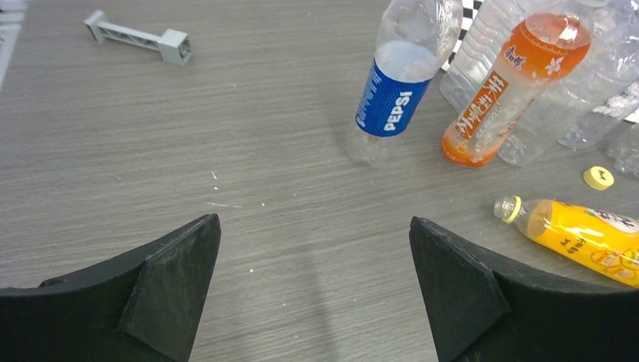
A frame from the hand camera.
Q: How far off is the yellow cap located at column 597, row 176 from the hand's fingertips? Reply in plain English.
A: Straight-line range from the fingertips to the yellow cap located at column 597, row 176: 17.6 in.
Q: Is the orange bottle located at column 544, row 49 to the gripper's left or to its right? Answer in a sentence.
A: To center on the orange bottle located at column 544, row 49, the arm must translate right.
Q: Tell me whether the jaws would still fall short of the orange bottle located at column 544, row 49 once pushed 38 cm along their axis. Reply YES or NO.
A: NO
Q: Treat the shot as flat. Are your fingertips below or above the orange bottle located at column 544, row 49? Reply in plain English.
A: In the shot, the fingertips are below the orange bottle located at column 544, row 49.
